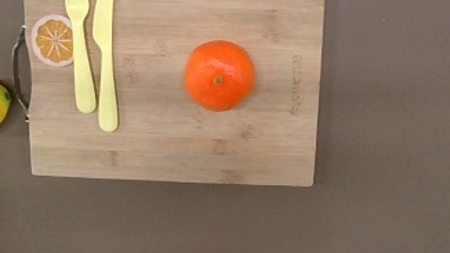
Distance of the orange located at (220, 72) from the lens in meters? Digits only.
0.54
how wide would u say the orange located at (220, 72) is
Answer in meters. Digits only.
0.07
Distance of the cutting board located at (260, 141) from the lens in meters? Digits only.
0.62
